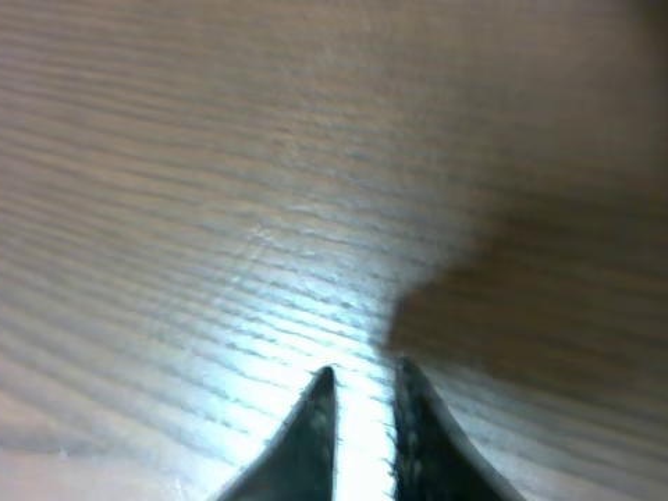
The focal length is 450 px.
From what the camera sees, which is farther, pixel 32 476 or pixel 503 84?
pixel 32 476

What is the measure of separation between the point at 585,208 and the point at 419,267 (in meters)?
0.04

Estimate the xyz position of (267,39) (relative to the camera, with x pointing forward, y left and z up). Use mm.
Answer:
(122, 18, 57)

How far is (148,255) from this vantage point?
0.451 ft

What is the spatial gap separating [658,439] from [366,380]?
6.9 cm

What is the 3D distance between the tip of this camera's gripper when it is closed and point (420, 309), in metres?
0.03

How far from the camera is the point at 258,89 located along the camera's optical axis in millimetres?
124

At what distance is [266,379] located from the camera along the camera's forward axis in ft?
0.42

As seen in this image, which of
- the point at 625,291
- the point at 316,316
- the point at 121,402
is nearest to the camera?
the point at 625,291

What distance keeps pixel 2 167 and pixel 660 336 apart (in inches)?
7.72

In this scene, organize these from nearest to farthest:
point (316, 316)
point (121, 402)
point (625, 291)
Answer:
point (625, 291) < point (316, 316) < point (121, 402)

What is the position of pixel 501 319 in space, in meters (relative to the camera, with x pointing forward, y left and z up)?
(0.108, -0.041, -0.017)

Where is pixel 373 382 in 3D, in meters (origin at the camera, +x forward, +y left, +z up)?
(0.119, -0.011, -0.035)

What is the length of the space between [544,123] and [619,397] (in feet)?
0.22

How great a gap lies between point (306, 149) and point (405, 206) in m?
0.03

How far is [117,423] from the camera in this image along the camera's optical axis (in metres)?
0.14

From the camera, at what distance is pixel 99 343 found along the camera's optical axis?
0.14 m

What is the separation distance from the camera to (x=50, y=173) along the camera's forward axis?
0.480ft

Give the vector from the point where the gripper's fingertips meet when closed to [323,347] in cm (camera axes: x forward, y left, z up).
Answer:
(2.8, 0.7, 0.8)

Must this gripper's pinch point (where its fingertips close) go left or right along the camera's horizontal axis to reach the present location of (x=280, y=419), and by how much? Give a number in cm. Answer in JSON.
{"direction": "left", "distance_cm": 1.9}

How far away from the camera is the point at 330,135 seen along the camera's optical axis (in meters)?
0.12

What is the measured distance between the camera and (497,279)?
4.25 inches

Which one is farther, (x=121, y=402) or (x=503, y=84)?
(x=121, y=402)

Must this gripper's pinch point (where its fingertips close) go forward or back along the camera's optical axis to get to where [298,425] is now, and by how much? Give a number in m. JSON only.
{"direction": "back", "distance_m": 0.022}

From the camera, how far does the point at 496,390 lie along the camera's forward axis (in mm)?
110

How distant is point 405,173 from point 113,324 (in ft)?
0.33

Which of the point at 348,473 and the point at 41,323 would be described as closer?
the point at 348,473
